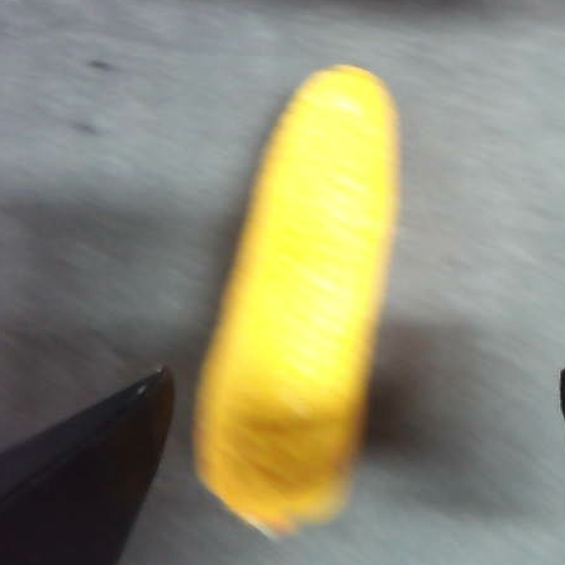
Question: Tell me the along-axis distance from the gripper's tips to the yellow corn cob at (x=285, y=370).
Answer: Approx. 17 mm.

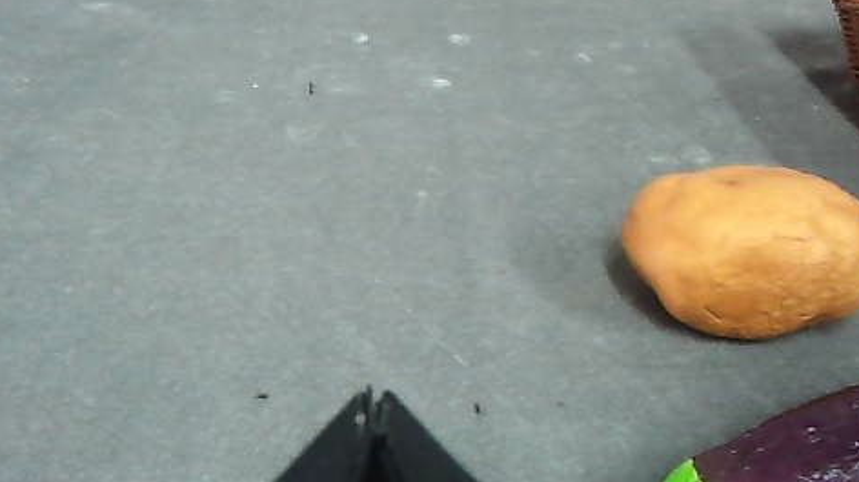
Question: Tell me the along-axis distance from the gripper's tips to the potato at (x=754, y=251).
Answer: Approx. 145 mm.

